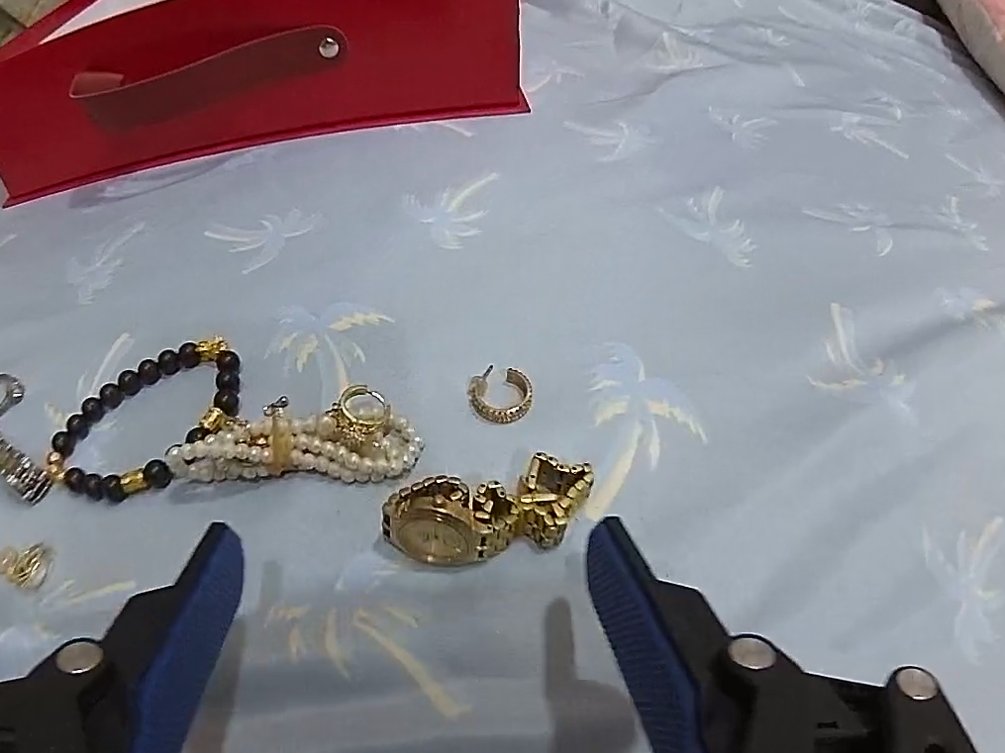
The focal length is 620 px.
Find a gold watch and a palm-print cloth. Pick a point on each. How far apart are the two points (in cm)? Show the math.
Gold watch: pixel (443, 519), depth ≈ 14.0 cm
Palm-print cloth: pixel (850, 336), depth ≈ 17.7 cm
Difference across the image ≈ 15.4 cm
Depth difference = 17.7 - 14.0 = 3.7 cm
Distance = √(difference across the image² + depth difference²) = √(15.4² + 3.7²) = 15.8 cm
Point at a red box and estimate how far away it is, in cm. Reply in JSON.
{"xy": [327, 24], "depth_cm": 26.0}
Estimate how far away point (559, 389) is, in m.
0.178
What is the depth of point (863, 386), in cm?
16.3
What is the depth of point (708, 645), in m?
0.076
